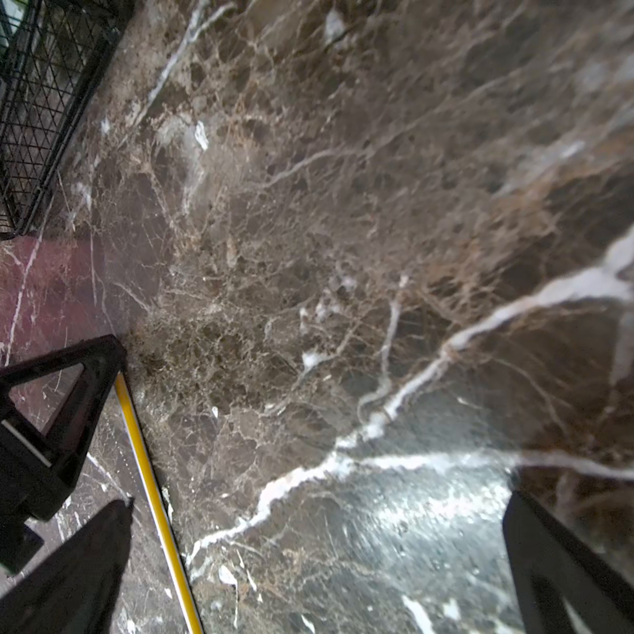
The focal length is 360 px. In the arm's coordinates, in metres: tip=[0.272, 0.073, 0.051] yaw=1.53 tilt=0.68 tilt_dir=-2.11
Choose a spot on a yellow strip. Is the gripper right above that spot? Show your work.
Yellow strip: pixel (177, 573)
Spot straight below the gripper: (381, 453)
Offset right in the image ≈ -0.127 m
Offset up in the image ≈ -0.115 m
Image right, in the arm's axes = (cos(yaw), sin(yaw)) = (cos(1.53), sin(1.53)) = (0.041, 0.999)
Image up, in the arm's axes = (-sin(yaw), cos(yaw)) = (-0.999, 0.041)
Move = offset right * image right + offset up * image up = -0.127 * (0.041, 0.999) + (-0.115) * (-0.999, 0.041) = (0.110, -0.132) m
Target = tip + move = (0.272, 0.073) + (0.110, -0.132) = (0.382, -0.059) m
Length of the move = sqrt(0.110^2 + (-0.132)^2) = 0.172 m
Lined up (within 0.02 m)? 0.172 >= 0.02, so no
